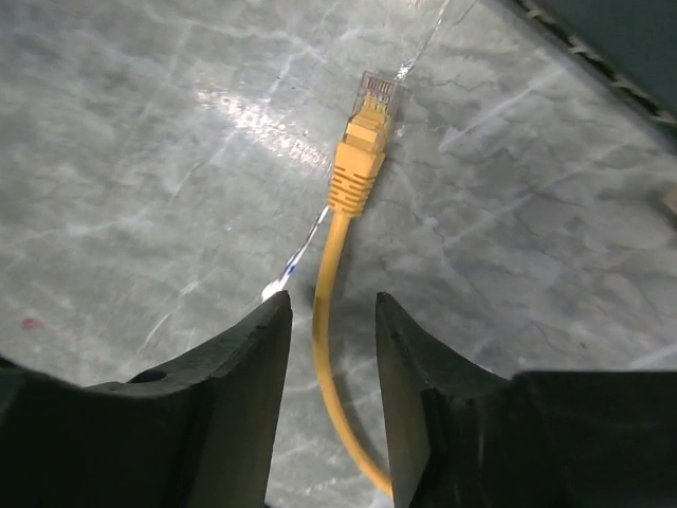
Input: Could you tell me how far apart the point at (469, 280) and the point at (342, 78) really are?
[A] 8.1 centimeters
[B] 4.1 centimeters
[C] 15.8 centimeters
Output: A
Input: How far does the camera sit from the point at (216, 127)?
[A] 7.3 centimeters
[B] 1.9 centimeters
[C] 14.2 centimeters
[D] 3.7 centimeters
Output: C
Input: Taking 6.8 centimeters as the threshold, is the point at (469, 280) beyond it from the camera?
[A] Yes
[B] No
Output: A
Input: distance from camera to the point at (353, 329)?
[A] 8.2 centimeters
[B] 32.7 centimeters
[C] 16.4 centimeters
Output: C
